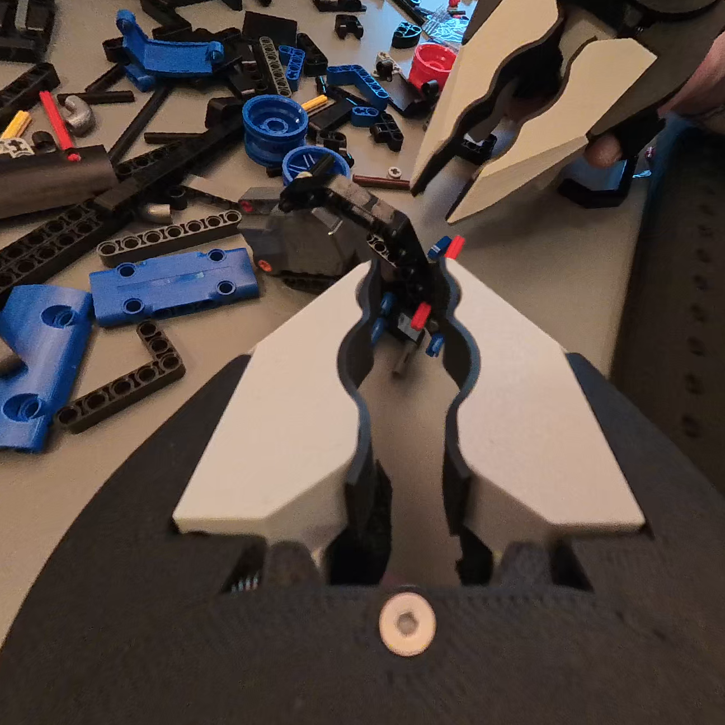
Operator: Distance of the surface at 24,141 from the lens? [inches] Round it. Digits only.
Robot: 8
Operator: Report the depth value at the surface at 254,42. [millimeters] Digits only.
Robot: 257
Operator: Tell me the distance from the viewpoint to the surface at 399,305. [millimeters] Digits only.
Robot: 164
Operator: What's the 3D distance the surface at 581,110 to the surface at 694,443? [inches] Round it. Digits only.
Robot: 6
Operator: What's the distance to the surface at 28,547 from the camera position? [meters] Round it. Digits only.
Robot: 0.15
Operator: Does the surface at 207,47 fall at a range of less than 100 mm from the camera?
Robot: nope
